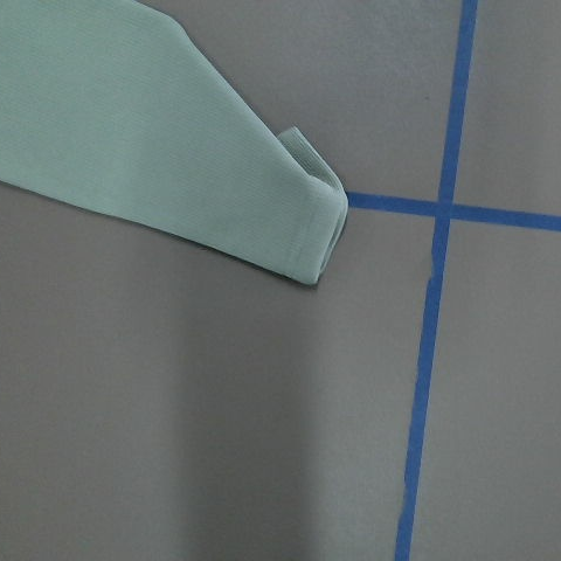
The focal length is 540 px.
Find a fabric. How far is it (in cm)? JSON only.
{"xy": [111, 117], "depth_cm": 36.0}
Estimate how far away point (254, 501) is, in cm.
37.1
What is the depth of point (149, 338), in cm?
37.0
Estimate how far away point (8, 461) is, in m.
0.372
